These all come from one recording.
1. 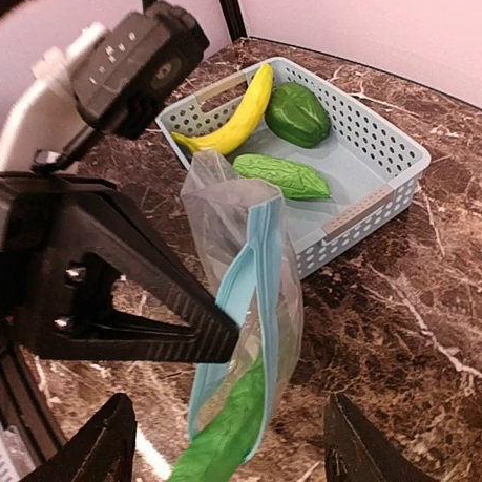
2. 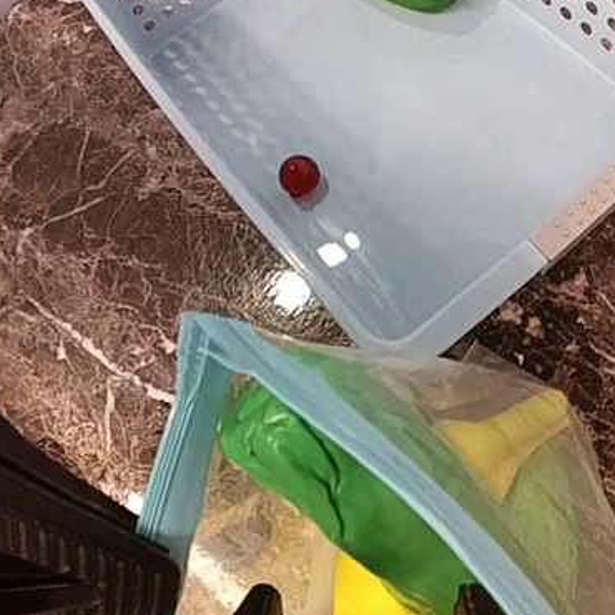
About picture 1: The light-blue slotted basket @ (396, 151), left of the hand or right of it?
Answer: Right
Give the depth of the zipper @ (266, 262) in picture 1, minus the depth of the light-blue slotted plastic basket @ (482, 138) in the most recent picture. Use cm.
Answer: -16 cm
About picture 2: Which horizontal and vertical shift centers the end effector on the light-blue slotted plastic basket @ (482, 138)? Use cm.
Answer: 6 cm to the right; 5 cm up
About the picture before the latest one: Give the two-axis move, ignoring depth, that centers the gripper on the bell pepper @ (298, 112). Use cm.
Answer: 9 cm to the right; 3 cm up
